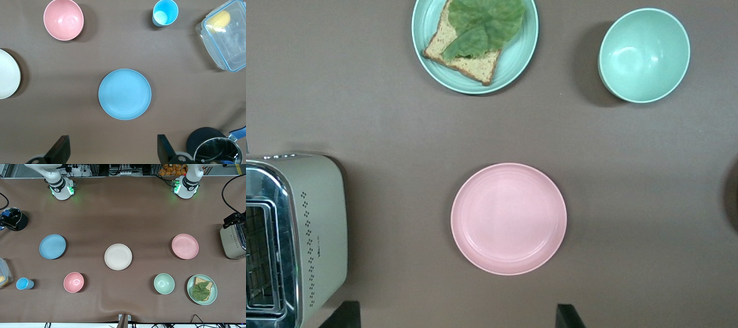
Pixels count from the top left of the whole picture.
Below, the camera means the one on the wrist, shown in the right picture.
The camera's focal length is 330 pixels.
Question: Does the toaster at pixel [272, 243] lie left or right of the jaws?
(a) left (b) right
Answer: a

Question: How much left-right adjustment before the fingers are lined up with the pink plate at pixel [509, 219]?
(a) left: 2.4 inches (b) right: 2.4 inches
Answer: b

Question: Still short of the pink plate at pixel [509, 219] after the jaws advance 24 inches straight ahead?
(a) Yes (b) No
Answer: b

